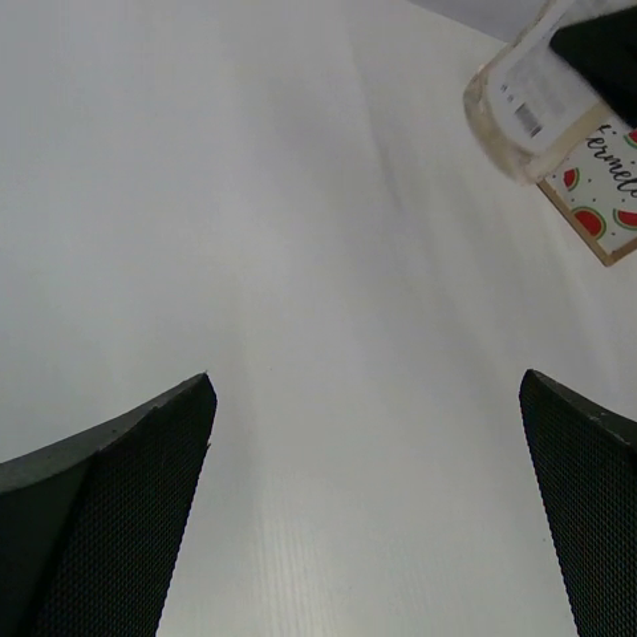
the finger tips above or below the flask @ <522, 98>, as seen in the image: below
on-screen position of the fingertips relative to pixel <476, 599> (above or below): above
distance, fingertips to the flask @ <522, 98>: 26.7 cm
